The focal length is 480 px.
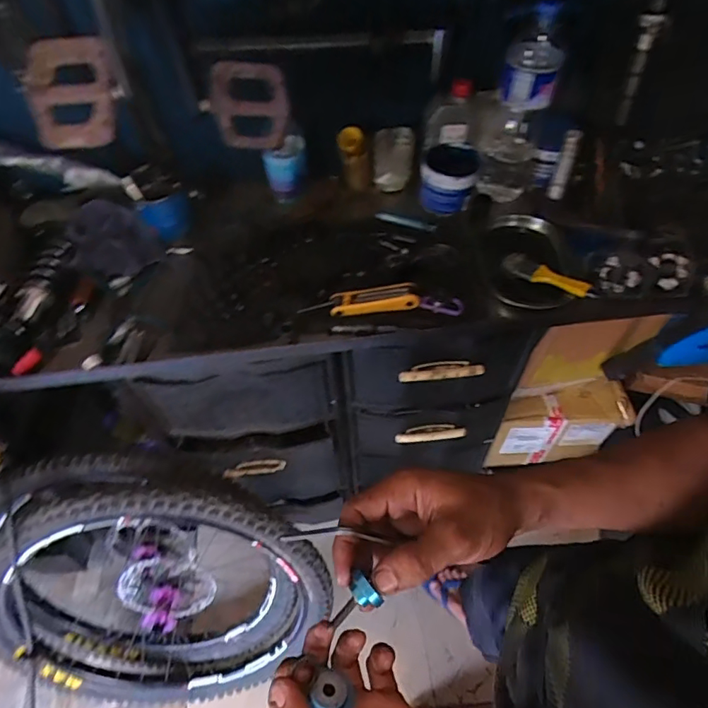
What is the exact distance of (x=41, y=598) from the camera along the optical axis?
1.117 m

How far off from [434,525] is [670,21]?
82.3 cm

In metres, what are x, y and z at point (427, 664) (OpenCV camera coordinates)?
(0.177, 0.754, 1.165)

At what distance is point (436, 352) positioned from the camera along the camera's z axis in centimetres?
79.0

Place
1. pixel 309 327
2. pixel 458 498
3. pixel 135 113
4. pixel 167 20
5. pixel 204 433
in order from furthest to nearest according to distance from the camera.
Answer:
pixel 204 433 → pixel 135 113 → pixel 309 327 → pixel 167 20 → pixel 458 498

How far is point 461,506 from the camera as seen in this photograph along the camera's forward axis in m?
0.324

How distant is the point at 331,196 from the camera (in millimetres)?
922

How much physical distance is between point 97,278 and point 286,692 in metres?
0.711

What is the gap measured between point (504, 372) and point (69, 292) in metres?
0.742

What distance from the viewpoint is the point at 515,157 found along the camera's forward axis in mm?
864

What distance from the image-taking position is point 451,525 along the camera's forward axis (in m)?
0.314

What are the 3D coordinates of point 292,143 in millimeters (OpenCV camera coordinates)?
(-109, -376, 856)

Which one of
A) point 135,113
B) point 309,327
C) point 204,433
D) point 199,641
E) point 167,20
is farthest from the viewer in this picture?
point 199,641

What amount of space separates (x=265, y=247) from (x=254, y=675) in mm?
989

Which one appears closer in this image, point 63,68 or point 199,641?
point 63,68

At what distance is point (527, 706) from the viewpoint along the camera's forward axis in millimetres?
429

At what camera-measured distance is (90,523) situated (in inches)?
32.86

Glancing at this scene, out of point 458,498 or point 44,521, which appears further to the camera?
point 44,521

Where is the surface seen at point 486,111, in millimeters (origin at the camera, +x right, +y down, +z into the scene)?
(231, -422, 838)

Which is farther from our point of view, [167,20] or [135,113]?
[135,113]

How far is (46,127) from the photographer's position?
53.2 cm

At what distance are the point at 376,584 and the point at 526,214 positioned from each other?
0.730 m

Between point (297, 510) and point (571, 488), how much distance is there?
993mm
